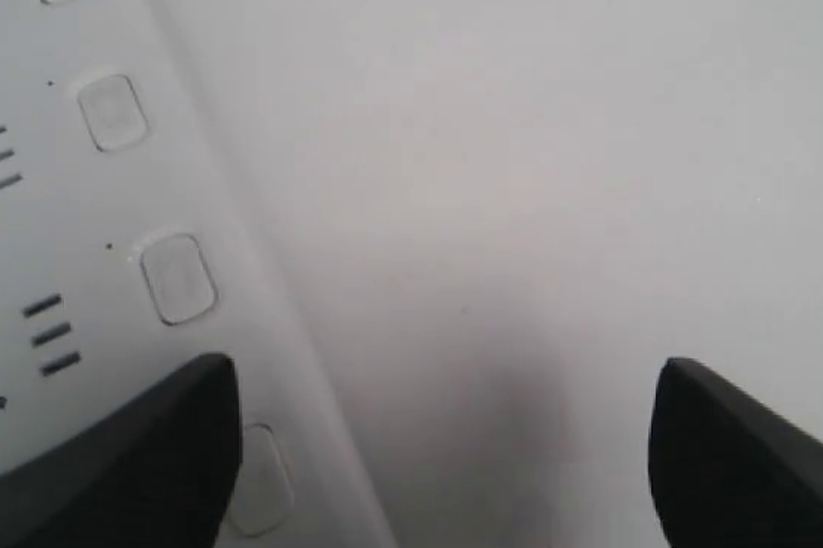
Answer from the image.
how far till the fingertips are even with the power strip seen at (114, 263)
0.039 m from the fingertips.
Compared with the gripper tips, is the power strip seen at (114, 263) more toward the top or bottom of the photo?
The power strip seen at (114, 263) is nearer the top of the photo than the gripper tips.
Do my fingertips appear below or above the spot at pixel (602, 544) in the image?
In the image, the fingertips are above the spot at pixel (602, 544).
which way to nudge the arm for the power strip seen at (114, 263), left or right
Left, as far as I can tell.
